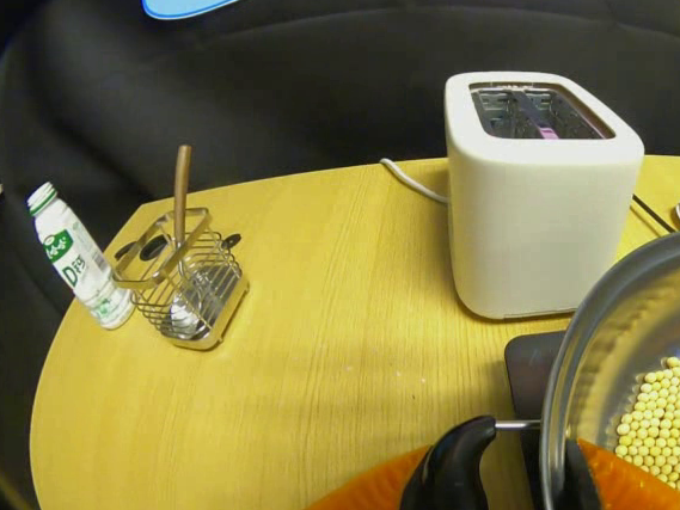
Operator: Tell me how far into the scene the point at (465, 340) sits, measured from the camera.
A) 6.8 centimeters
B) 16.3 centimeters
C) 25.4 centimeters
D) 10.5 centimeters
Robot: C) 25.4 centimeters
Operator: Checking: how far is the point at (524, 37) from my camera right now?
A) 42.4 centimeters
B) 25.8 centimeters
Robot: A) 42.4 centimeters
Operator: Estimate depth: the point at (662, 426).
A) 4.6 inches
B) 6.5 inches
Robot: A) 4.6 inches
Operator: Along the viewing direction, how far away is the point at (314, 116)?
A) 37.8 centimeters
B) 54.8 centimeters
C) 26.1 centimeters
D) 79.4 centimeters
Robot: B) 54.8 centimeters
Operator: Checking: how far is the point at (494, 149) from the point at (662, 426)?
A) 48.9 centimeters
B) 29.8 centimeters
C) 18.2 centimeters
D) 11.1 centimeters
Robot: C) 18.2 centimeters
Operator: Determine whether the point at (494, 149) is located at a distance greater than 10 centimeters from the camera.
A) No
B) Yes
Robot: B) Yes
